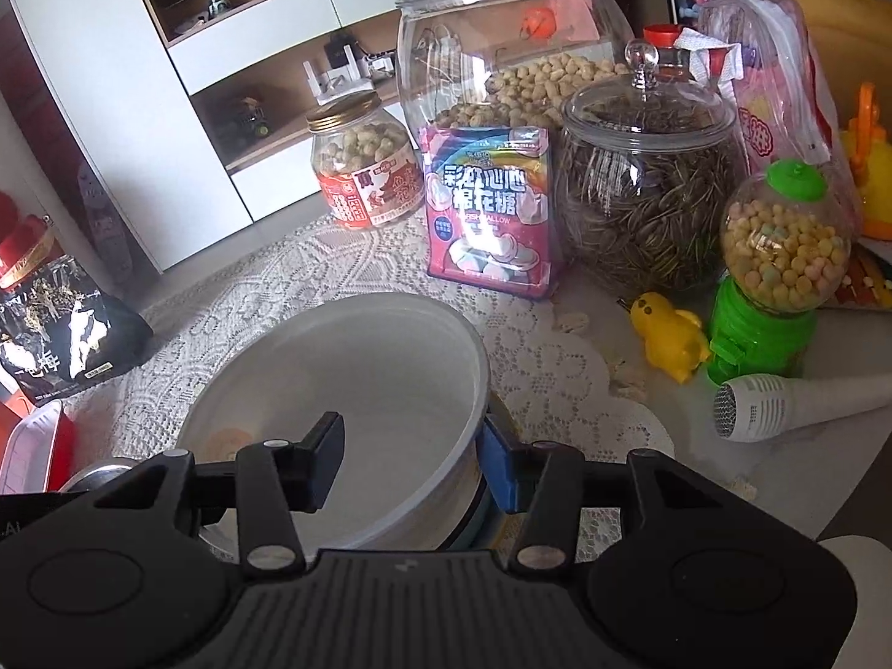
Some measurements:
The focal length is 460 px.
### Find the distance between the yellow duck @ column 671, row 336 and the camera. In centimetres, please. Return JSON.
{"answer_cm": 26.5}

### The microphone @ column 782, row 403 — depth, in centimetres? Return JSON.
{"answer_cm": 19.7}

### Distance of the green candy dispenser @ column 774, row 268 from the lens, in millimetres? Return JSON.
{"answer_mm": 186}

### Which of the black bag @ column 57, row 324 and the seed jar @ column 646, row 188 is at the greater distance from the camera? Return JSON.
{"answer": "black bag"}

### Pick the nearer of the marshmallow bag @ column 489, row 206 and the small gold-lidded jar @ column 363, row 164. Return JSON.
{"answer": "marshmallow bag"}

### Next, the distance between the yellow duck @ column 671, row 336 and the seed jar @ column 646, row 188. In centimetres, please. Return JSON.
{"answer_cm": 9.7}

